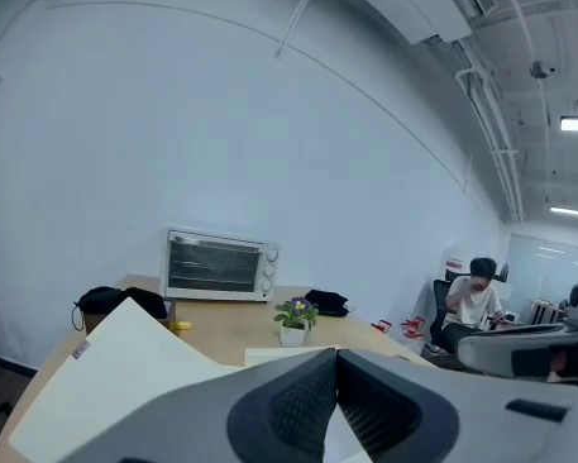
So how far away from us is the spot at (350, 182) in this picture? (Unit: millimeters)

It's 1180 mm away.

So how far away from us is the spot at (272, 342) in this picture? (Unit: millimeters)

It's 510 mm away.

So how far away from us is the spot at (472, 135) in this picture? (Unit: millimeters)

It's 1852 mm away.

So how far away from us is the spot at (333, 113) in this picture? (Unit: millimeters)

It's 1083 mm away.

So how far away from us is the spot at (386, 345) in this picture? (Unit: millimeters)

It's 527 mm away.

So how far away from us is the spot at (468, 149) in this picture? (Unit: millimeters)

It's 1843 mm away.

